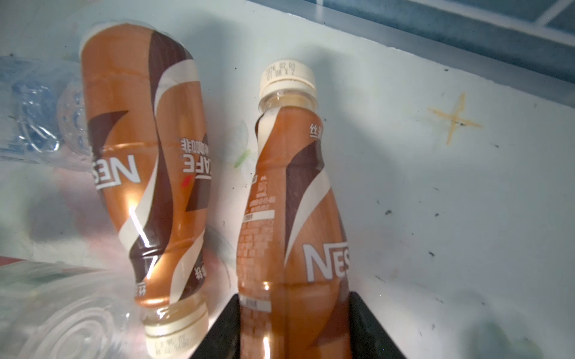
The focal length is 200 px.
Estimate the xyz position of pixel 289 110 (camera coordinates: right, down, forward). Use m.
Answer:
(-0.001, -0.033, 0.092)

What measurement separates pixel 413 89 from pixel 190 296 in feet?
0.631

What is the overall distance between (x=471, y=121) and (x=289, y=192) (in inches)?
5.67

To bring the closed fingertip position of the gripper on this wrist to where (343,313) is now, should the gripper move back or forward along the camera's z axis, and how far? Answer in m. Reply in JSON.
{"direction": "back", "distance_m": 0.024}

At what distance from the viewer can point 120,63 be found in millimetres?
97

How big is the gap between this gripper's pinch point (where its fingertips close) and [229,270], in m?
0.062

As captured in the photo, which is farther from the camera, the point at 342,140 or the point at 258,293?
the point at 342,140

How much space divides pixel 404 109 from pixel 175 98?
5.75 inches

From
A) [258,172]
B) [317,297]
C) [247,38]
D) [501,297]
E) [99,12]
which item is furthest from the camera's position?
[99,12]

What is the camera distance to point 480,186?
13.1cm

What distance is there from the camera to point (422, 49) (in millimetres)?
153

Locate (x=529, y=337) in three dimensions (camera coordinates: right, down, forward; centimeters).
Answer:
(13.7, 8.0, 11.6)

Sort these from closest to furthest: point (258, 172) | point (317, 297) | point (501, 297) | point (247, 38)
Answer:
point (317, 297)
point (258, 172)
point (501, 297)
point (247, 38)

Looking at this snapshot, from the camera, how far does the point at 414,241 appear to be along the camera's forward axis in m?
0.130

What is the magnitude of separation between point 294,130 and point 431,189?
104 mm

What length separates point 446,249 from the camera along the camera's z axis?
5.02 inches

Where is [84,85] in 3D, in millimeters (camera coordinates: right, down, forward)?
(-105, -49, 102)

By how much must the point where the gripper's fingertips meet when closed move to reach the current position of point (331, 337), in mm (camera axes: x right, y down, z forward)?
(14, -4, -28)

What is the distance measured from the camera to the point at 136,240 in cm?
10.1

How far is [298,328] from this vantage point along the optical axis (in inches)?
2.54

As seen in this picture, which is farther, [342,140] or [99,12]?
[99,12]

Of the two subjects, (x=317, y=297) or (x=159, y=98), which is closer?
(x=317, y=297)

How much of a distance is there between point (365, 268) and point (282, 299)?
0.083 meters

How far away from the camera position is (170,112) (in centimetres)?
10.4

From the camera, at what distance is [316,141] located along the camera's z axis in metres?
0.094

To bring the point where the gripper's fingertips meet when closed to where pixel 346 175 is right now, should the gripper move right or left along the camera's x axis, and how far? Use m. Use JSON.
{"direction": "right", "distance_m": 0.039}

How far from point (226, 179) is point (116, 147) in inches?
2.54
